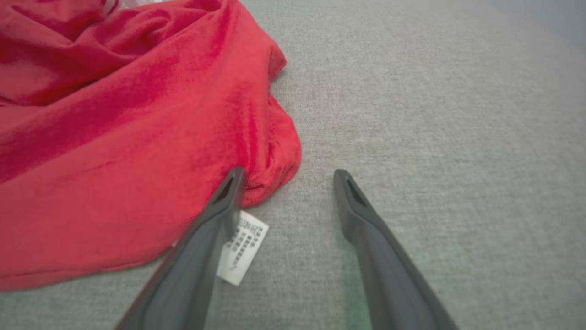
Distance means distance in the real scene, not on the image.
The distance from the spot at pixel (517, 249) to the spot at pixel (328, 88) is 4.9 in.
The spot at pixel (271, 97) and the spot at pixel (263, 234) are 3.2 in apart.
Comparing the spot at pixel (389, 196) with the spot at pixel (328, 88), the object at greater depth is the spot at pixel (328, 88).
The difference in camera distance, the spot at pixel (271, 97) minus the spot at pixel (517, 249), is 1.9 in.
